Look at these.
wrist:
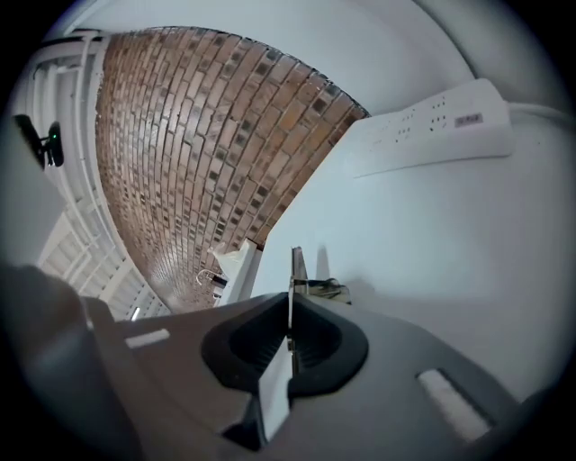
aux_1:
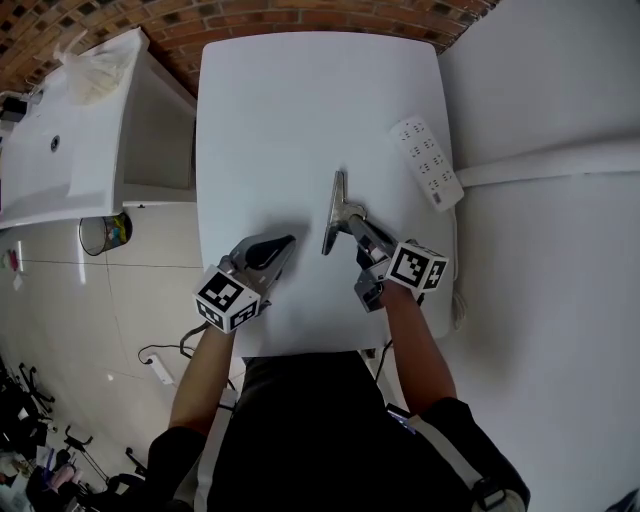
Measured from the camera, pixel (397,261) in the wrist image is 9.7 centimetres away.
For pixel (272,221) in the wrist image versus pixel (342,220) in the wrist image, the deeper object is pixel (272,221) in the wrist image.
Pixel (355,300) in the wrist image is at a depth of 11.4 centimetres.
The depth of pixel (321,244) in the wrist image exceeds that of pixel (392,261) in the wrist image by 11.6 centimetres.
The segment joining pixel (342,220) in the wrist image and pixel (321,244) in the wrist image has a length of 5.1 centimetres.
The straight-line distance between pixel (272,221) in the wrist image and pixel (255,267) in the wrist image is 26.9 centimetres.
